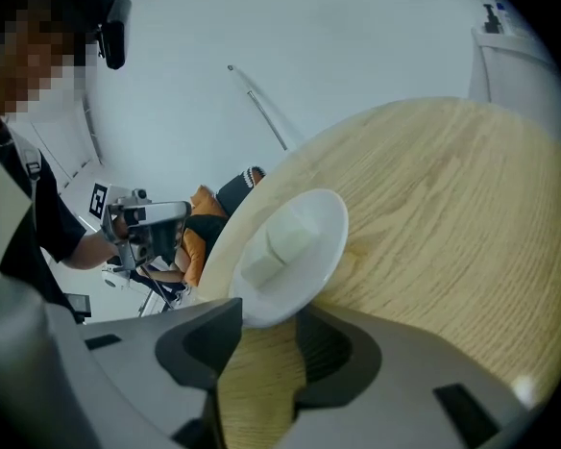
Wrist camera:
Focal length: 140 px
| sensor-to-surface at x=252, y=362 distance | 9.5 centimetres |
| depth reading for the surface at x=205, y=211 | 127.5 centimetres |
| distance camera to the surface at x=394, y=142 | 15.2 centimetres |
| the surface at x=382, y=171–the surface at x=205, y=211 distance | 140.7 centimetres |
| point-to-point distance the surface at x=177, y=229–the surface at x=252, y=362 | 21.0 centimetres |
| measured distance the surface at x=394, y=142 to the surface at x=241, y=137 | 87.2 centimetres |
